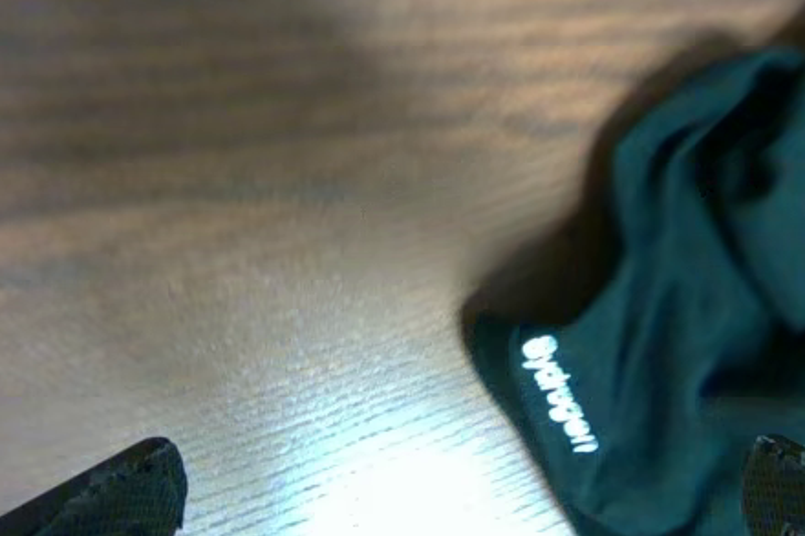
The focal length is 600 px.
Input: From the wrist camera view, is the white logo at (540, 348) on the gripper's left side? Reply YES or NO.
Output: NO
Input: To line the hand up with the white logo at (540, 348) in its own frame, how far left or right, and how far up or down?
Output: It's 26 mm right and 43 mm down in the gripper's frame.
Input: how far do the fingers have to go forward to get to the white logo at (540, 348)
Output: Roughly 95 mm ahead of the tips.
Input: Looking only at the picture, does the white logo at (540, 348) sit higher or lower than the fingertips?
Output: The white logo at (540, 348) is higher in the picture.
